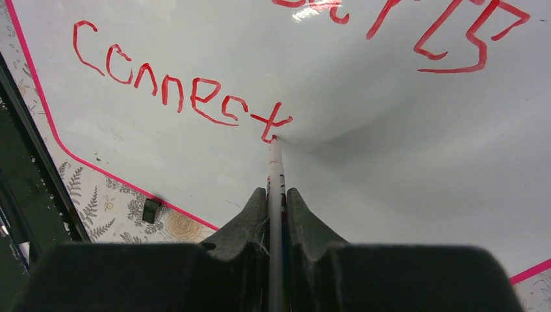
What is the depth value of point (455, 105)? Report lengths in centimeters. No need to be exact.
Its depth is about 14 cm.
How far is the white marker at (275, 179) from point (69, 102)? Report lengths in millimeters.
220 mm
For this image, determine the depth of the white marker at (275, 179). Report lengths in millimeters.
Maybe 150 mm.
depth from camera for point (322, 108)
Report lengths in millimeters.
172 mm.
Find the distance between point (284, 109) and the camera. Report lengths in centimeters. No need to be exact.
Point (284, 109) sits about 18 cm away.
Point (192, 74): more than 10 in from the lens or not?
no
